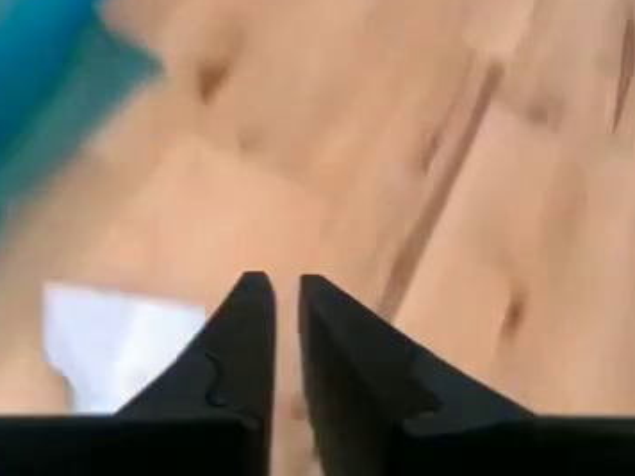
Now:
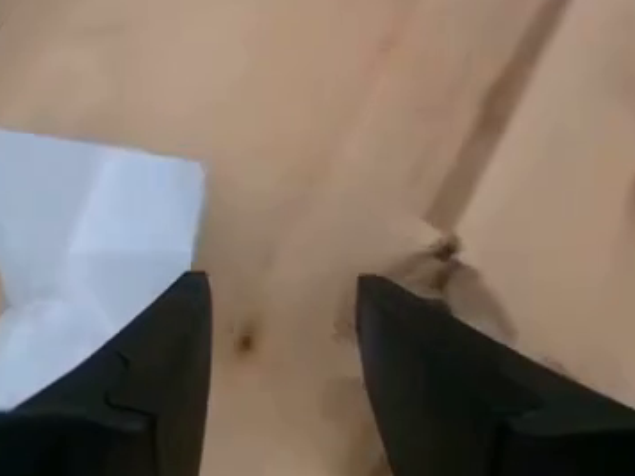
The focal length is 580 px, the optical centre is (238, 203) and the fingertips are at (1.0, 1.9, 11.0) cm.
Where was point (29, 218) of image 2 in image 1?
[94, 347]
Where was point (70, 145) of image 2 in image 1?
[122, 300]
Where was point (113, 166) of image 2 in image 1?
[149, 313]
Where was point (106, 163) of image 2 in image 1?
[145, 311]
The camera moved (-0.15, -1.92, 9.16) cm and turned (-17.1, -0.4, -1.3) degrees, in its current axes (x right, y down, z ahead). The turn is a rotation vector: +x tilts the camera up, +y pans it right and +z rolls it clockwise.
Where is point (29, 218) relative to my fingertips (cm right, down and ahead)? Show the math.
Match in image 1: (94, 347)
Lens distortion: small
Without the rotation = (94, 347) rotated by (17.1, 0.4, 1.3) degrees = (101, 168)
Shift in x = 101 - 29 = 72 px
Pixels from centre = 101 - 238 = -137 px
Depth = (focal length × move right - pixels from centre × move ahead) / shift = (580 × (-0.15) - (-137) × 9.16) / 72 = (-87 - (-1254.92)) / 72 = 1167.92 / 72 = 16.2 cm
Right of the camera = (x - centre x) × depth / focal length = (29 - 238) × 16.2 / 580 = -5.8 cm
Down from the camera = (y - centre y) × depth / focal length = (218 - 203) × 16.2 / 580 = 0.4 cm
Offset = (right, down, depth) - fingertips = (-5.8, 0.4, 16.2) - (1.0, 1.9, 11.0) = (-6.8, -1.5, 5.2) cm
Between the fingers? no
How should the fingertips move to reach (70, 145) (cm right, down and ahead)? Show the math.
Match in image 1: (122, 300)
Lens distortion: small
Without the rotation = (122, 300) rotated by (17.1, 0.4, 1.3) degrees = (127, 123)
Shift in x = 127 - 70 = 57 px
Pixels from centre = 127 - 238 = -111 px
Depth = (focal length × move right - pixels from centre × move ahead) / shift = (580 × (-0.15) - (-111) × 9.16) / 57 = (-87 - (-1016.76)) / 57 = 929.76 / 57 = 16.3 cm
Right of the camera = (x - centre x) × depth / focal length = (70 - 238) × 16.3 / 580 = -4.7 cm
Down from the camera = (y - centre y) × depth / focal length = (145 - 203) × 16.3 / 580 = -1.6 cm
Offset = (right, down, depth) - fingertips = (-4.7, -1.6, 16.3) - (1.0, 1.9, 11.0) = (-5.7, -3.5, 5.3) cm
Between the fingers? no
